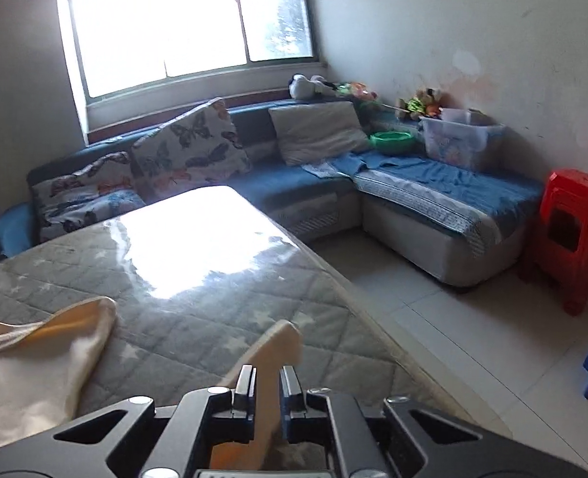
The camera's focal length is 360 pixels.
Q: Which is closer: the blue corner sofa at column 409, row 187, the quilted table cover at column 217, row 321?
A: the quilted table cover
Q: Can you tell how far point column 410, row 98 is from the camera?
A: roughly 2.24 m
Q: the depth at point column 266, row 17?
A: roughly 2.73 m
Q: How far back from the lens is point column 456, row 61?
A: roughly 1.77 m
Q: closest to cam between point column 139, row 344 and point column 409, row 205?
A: point column 139, row 344
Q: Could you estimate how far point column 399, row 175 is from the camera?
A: roughly 1.66 m
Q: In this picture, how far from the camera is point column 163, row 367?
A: roughly 0.27 m
